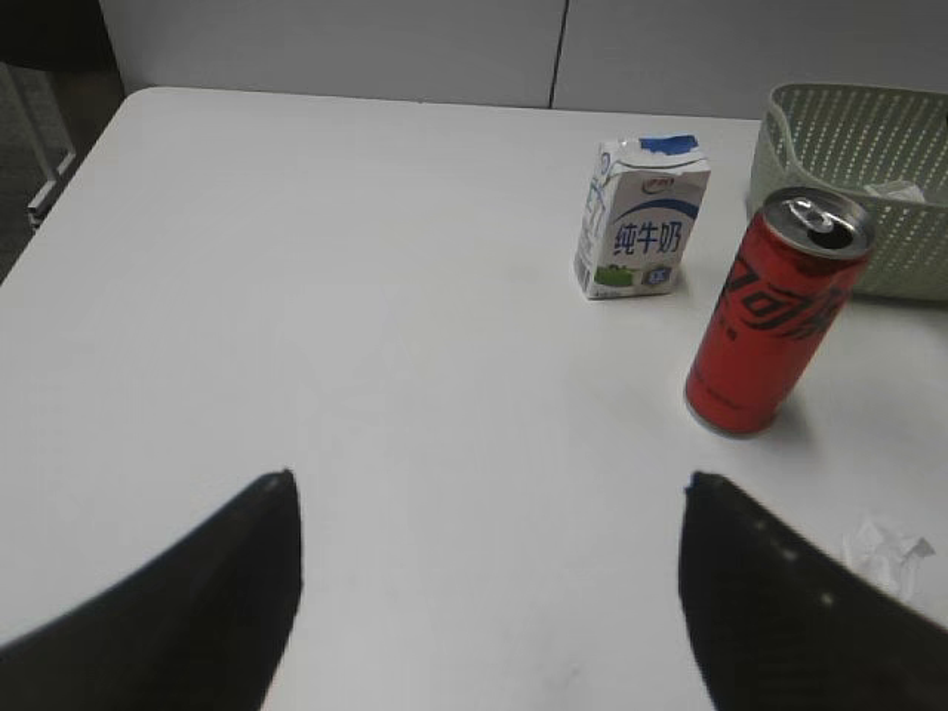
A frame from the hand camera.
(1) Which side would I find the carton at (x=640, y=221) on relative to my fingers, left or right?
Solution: Right.
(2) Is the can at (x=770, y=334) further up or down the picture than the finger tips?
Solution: Up.
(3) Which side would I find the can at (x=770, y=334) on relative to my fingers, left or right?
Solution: Right.
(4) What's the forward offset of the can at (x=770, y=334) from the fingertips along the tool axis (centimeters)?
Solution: 24.2cm.
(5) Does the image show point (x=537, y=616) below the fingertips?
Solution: Yes.
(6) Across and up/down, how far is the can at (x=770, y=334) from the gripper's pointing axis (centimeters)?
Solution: Right by 14.5cm / down by 6.0cm.
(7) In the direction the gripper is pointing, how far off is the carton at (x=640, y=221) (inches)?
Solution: 13.8in.
